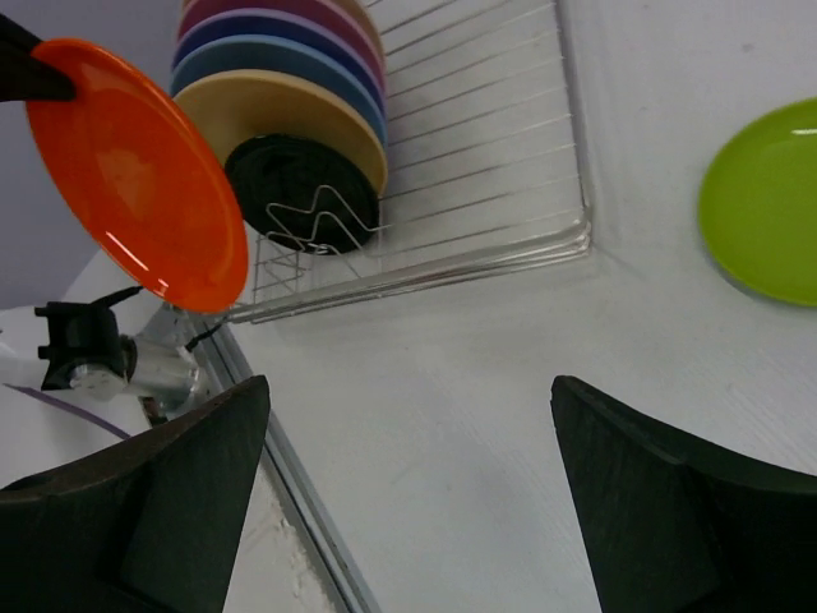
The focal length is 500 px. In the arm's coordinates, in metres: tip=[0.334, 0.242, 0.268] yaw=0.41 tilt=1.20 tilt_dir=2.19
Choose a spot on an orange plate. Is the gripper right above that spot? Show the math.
Orange plate: at (134, 171)
Spot straight below the gripper: (582, 435)
Offset right in the picture ≈ -0.198 m
Offset up in the picture ≈ 0.148 m
Picture right, in the arm's axes = (cos(yaw), sin(yaw)) = (cos(0.41), sin(0.41)) = (0.917, 0.399)
Picture up, in the arm's axes = (-sin(yaw), cos(yaw)) = (-0.399, 0.917)
Move = offset right × picture right + offset up × picture up = -0.198 × (0.917, 0.399) + 0.148 × (-0.399, 0.917) = (-0.241, 0.057) m
New position = tip + move = (0.334, 0.242) + (-0.241, 0.057) = (0.093, 0.299) m
Distance to move = √((-0.241)² + 0.057²) = 0.248 m
Lined up (within 0.02 m)? 0.248 ≥ 0.02, so no
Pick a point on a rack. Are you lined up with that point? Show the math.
Rack: at (483, 201)
Spot straight below the gripper: (582, 435)
Offset right in the picture ≈ -0.066 m
Offset up in the picture ≈ 0.215 m
Picture right, in the arm's axes = (cos(yaw), sin(yaw)) = (cos(0.41), sin(0.41)) = (0.917, 0.399)
Picture up, in the arm's axes = (-sin(yaw), cos(yaw)) = (-0.399, 0.917)
Move = offset right × picture right + offset up × picture up = -0.066 × (0.917, 0.399) + 0.215 × (-0.399, 0.917) = (-0.146, 0.171) m
New position = tip + move = (0.334, 0.242) + (-0.146, 0.171) = (0.188, 0.413) m
Distance to move = √((-0.146)² + 0.171²) = 0.225 m
Lined up (within 0.02 m)? 0.225 ≥ 0.02, so no
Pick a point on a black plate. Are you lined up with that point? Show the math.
Black plate: at (276, 169)
Spot straight below the gripper: (582, 435)
Offset right in the picture ≈ -0.218 m
Offset up in the picture ≈ 0.233 m
Picture right, in the arm's axes = (cos(yaw), sin(yaw)) = (cos(0.41), sin(0.41)) = (0.917, 0.399)
Picture up, in the arm's axes = (-sin(yaw), cos(yaw)) = (-0.399, 0.917)
Move = offset right × picture right + offset up × picture up = -0.218 × (0.917, 0.399) + 0.233 × (-0.399, 0.917) = (-0.293, 0.127) m
New position = tip + move = (0.334, 0.242) + (-0.293, 0.127) = (0.041, 0.369) m
Distance to move = √((-0.293)² + 0.127²) = 0.319 m
Lined up (within 0.02 m)? 0.319 ≥ 0.02, so no
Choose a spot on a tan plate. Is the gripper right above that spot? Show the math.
Tan plate: at (234, 107)
Spot straight below the gripper: (582, 435)
Offset right in the picture ≈ -0.210 m
Offset up in the picture ≈ 0.255 m
Picture right, in the arm's axes = (cos(yaw), sin(yaw)) = (cos(0.41), sin(0.41)) = (0.917, 0.399)
Picture up, in the arm's axes = (-sin(yaw), cos(yaw)) = (-0.399, 0.917)
Move = offset right × picture right + offset up × picture up = -0.210 × (0.917, 0.399) + 0.255 × (-0.399, 0.917) = (-0.294, 0.150) m
New position = tip + move = (0.334, 0.242) + (-0.294, 0.150) = (0.040, 0.392) m
Distance to move = √((-0.294)² + 0.150²) = 0.330 m
Lined up (within 0.02 m)? 0.330 ≥ 0.02, so no
